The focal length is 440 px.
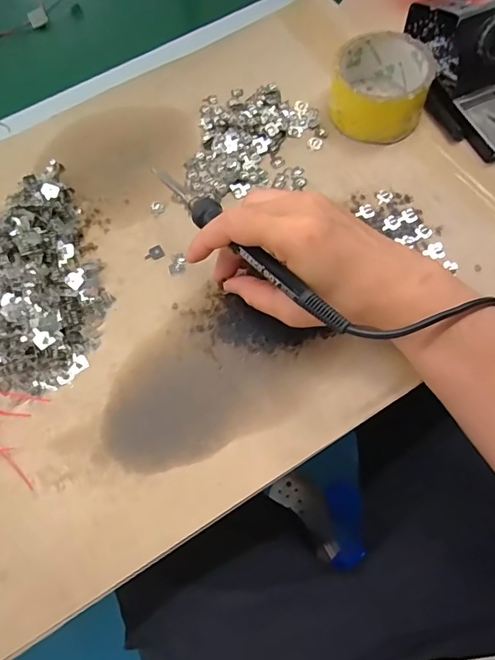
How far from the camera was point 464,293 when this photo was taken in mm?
299

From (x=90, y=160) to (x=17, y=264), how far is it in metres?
0.136

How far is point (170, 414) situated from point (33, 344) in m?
0.119

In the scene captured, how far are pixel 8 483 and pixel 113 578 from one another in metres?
0.103

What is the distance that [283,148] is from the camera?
1.373ft

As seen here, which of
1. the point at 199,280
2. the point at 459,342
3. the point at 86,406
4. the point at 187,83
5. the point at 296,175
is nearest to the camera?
the point at 459,342

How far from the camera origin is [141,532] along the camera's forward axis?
303mm

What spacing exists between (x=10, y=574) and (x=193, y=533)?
0.128 meters

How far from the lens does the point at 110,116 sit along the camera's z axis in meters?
0.443

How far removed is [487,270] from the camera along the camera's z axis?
1.188 feet

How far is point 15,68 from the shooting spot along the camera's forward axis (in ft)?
1.754

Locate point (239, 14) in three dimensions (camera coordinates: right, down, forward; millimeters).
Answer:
(-9, -355, 496)

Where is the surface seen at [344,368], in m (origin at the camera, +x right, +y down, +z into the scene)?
(0.075, 0.030, 0.339)

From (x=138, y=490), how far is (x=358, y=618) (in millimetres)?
241

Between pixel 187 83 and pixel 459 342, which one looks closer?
pixel 459 342

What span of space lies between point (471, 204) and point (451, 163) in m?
0.045

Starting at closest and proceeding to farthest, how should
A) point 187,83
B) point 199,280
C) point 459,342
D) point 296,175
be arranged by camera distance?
point 459,342 < point 199,280 < point 296,175 < point 187,83

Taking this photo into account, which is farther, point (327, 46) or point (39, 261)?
point (327, 46)

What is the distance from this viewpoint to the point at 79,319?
35.4 centimetres

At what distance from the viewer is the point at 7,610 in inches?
11.46

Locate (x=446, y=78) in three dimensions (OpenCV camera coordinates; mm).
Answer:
(196, -246, 433)

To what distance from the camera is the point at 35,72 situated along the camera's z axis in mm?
543

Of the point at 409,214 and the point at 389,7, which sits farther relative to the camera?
the point at 389,7
